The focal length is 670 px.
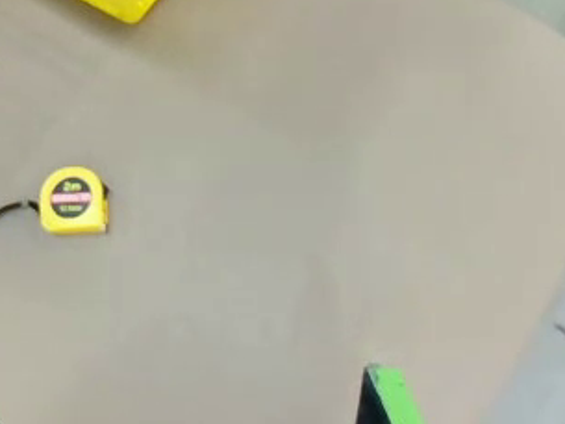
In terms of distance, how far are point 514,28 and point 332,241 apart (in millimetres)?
275

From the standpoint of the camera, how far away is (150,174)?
1.943 ft

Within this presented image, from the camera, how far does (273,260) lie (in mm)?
567

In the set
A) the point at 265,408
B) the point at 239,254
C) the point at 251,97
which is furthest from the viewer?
the point at 251,97

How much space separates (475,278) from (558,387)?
1.042m

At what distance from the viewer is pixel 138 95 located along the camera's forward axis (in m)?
0.614

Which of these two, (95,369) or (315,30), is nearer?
(95,369)

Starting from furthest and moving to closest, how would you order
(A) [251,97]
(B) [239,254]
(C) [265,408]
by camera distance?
(A) [251,97]
(B) [239,254]
(C) [265,408]

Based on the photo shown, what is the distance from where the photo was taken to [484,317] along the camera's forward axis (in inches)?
21.53

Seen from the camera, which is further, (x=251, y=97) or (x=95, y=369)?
(x=251, y=97)

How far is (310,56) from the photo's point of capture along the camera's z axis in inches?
24.23

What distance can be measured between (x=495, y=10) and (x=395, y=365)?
347 mm

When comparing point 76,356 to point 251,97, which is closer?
point 76,356

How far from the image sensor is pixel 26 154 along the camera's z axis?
23.79 inches

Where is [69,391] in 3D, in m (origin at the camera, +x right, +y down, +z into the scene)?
(-0.178, 0.156, 0.544)

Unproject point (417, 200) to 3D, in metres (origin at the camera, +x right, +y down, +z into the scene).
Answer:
(0.117, -0.009, 0.575)

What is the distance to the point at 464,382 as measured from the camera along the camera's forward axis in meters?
0.534

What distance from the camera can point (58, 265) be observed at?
0.574 metres

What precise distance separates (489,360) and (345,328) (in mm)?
125

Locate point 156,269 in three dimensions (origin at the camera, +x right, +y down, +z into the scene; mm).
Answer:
(-107, 50, 569)

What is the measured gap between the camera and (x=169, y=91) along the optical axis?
0.612m

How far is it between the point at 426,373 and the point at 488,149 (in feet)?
0.660

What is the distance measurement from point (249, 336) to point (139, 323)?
93mm
